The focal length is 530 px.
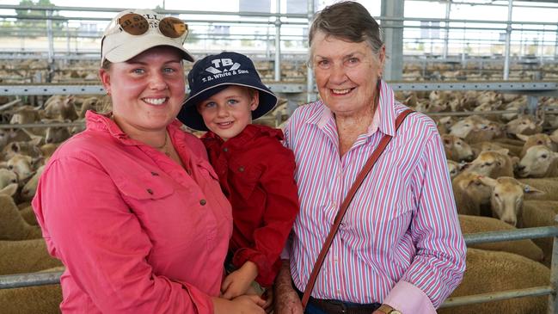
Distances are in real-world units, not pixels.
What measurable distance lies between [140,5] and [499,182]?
11517mm

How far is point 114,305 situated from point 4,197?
13.6 ft

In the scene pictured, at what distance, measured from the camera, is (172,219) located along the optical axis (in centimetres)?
131

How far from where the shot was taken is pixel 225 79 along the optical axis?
5.89ft

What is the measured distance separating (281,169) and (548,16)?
26.6m

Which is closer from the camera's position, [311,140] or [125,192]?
[125,192]

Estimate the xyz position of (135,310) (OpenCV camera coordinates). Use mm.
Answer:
(-338, 362, 1250)

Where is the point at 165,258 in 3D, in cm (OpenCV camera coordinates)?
(-28, 25, 133)

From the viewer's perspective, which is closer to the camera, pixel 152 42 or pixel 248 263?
pixel 152 42

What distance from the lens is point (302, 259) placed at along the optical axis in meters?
1.84

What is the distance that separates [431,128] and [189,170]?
770 mm

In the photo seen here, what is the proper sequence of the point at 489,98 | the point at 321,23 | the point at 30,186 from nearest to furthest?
the point at 321,23, the point at 30,186, the point at 489,98

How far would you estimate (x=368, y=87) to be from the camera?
175 cm

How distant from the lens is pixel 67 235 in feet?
3.85

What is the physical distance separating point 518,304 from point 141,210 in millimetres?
3058

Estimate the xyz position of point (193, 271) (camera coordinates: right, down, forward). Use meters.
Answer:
(-0.23, 0.30, 1.40)

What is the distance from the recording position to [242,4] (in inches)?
323

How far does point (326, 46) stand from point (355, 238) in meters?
0.63

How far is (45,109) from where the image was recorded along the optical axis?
1076cm

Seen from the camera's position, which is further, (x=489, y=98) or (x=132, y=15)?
(x=489, y=98)

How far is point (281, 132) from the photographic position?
189 centimetres

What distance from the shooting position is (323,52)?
5.67 ft

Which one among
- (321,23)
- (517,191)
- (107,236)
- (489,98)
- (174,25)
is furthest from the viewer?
(489,98)
